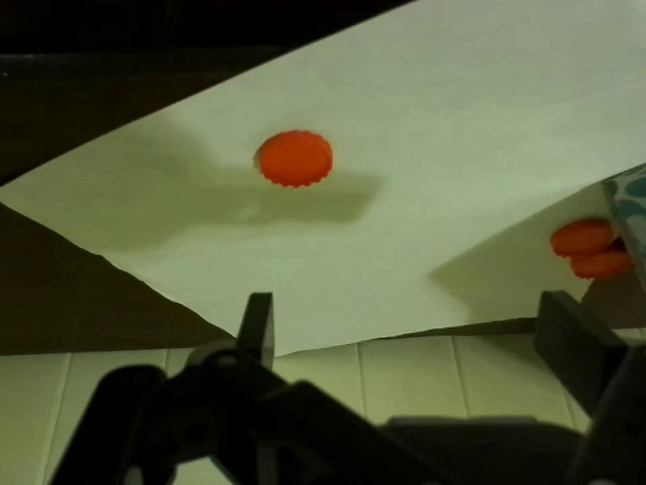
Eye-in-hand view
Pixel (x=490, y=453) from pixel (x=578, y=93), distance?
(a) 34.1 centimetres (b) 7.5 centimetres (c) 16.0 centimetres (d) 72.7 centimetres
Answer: (c) 16.0 centimetres
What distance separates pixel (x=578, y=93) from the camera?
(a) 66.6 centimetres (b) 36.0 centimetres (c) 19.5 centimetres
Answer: (c) 19.5 centimetres
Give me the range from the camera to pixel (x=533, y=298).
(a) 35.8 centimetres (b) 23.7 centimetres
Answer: (a) 35.8 centimetres
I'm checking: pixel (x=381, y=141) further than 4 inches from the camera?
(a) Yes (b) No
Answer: (a) Yes
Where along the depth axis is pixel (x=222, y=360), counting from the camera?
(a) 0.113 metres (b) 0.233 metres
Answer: (a) 0.113 metres
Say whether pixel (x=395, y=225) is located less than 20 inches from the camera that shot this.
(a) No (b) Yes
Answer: (b) Yes
